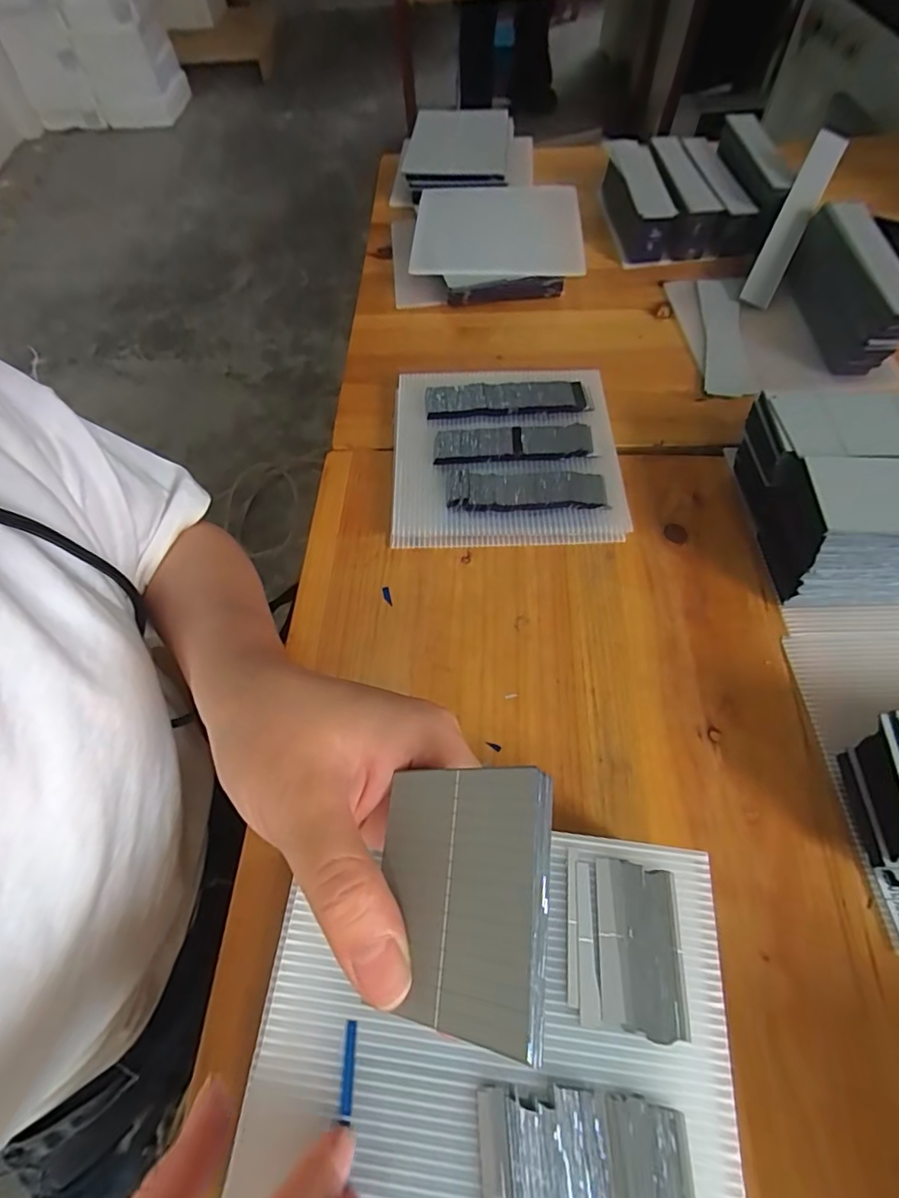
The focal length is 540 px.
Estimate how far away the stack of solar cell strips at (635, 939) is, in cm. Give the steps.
Edge pixels: (617, 858), (632, 1034)
Real size ≈ 6.6 cm
Size in pixels = √((632 - 617)² + (1034 - 858)²) = 177 px
Distance = focal length · real size / size in pixels = 540 · 6.6 / 177 = 20.1 cm
